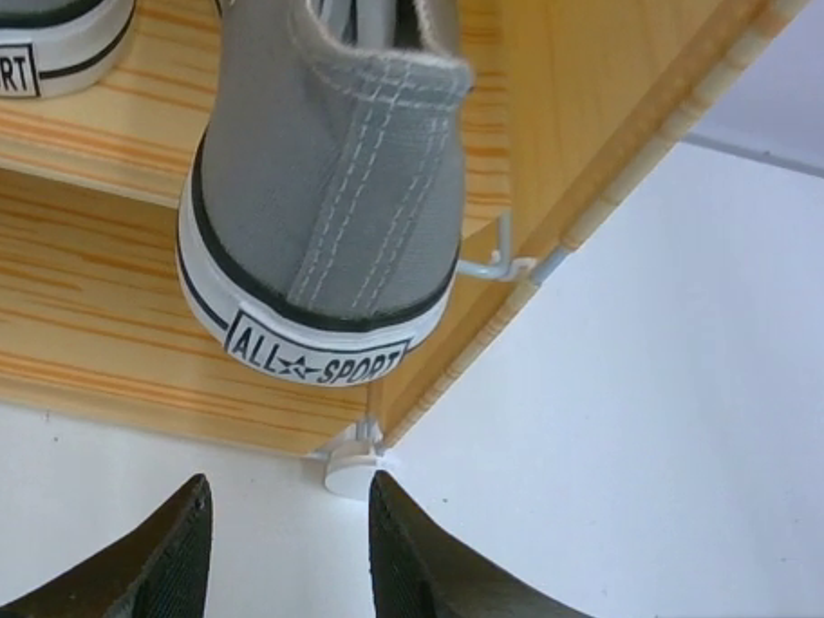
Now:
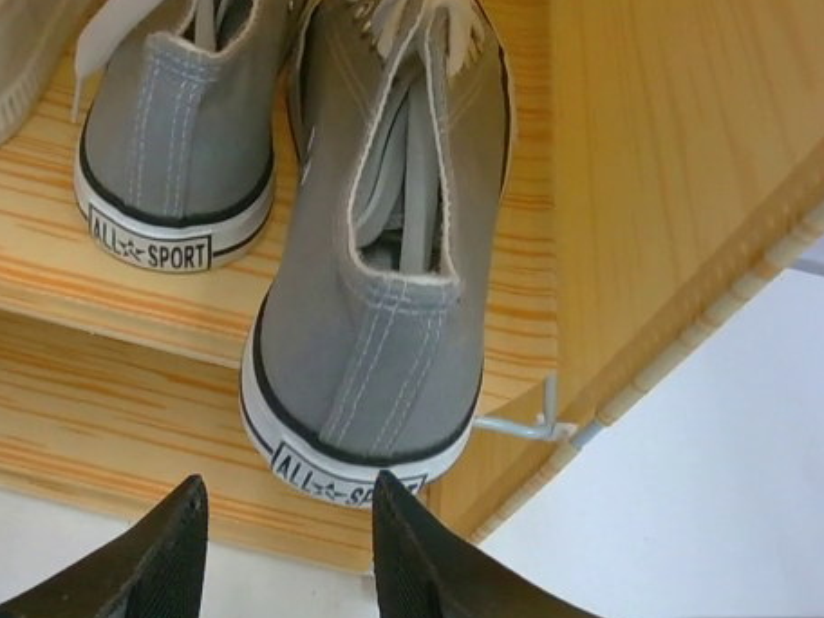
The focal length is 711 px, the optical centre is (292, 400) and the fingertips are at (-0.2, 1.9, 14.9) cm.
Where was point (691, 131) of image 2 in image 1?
out of view
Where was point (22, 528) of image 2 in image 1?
out of view
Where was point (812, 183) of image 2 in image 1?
out of view
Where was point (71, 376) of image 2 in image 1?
out of view
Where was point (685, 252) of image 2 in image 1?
[663, 37]
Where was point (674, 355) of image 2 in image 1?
[654, 152]
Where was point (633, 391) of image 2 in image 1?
[603, 204]
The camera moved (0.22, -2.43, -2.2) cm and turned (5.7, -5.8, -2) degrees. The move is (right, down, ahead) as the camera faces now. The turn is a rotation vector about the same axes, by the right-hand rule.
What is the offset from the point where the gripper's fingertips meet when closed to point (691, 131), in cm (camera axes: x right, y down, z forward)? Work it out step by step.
In image 1: out of view, so can't triangulate
Depth ≈ 18.6 cm
Right of the camera ≈ 10.6 cm
Down from the camera ≈ -7.1 cm
Offset = (right, down, depth) − fingertips = (10.6, -7.1, 18.6) − (-0.2, 1.9, 14.9) = (10.8, -9.0, 3.7) cm
Would closing now pinch that exact spot? no
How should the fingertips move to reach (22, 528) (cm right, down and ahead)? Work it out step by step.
In image 1: out of view, so can't triangulate
Depth ≈ 32.6 cm
Right of the camera = (x − centre x) × depth / focal length = (22 − 292) × 32.6 / 711 = -12.4 cm
Down from the camera = (y − centre y) × depth / focal length = (528 − 400) × 32.6 / 711 = 5.9 cm
Offset = (right, down, depth) − fingertips = (-12.4, 5.9, 32.6) − (-0.2, 1.9, 14.9) = (-12.2, 4.0, 17.7) cm
Would closing now pinch that exact spot? no
